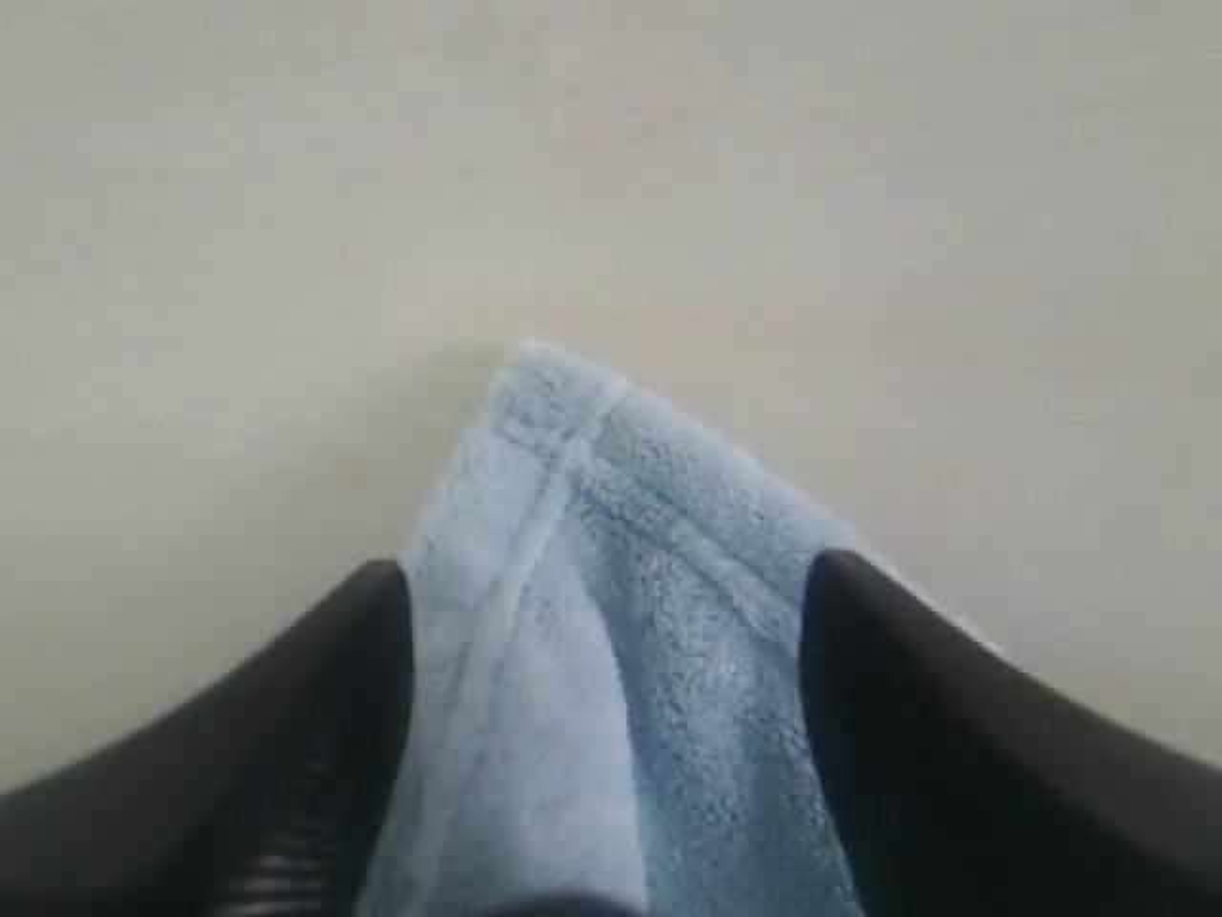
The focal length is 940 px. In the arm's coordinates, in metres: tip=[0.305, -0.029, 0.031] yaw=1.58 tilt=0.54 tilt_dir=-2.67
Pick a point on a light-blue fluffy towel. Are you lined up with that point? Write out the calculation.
Light-blue fluffy towel: pixel (650, 650)
Where the gripper would land: (673, 636)
Gap right in the image: about -0.004 m
Gap up in the image: about -0.002 m
Image right, in the arm's axes = (cos(yaw), sin(yaw)) = (cos(1.58), sin(1.58)) = (-0.009, 1.000)
Image up, in the arm's axes = (-sin(yaw), cos(yaw)) = (-1.000, -0.009)
Move = gap right * image right + gap up * image up = -0.004 * (-0.009, 1.000) + (-0.002) * (-1.000, -0.009) = (0.002, -0.004) m
Target = tip + move = (0.305, -0.029) + (0.002, -0.004) = (0.307, -0.033) m
Distance to move = sqrt(0.002^2 + (-0.004)^2) = 0.004 m
Lined up (within 0.02 m)? 0.004 < 0.02, so yes
